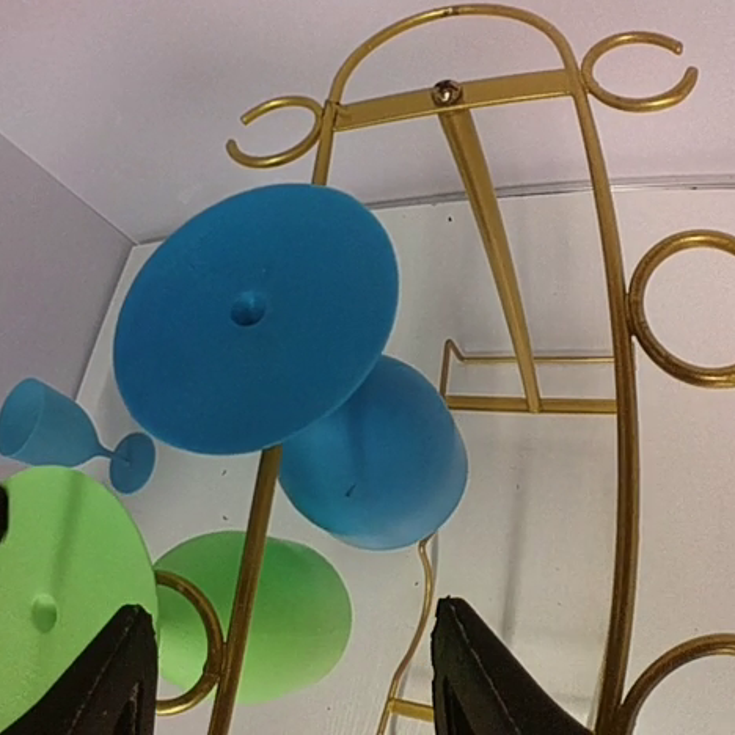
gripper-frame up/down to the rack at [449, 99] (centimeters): up by 9
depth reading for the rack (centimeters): 14
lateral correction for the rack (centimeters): right by 5
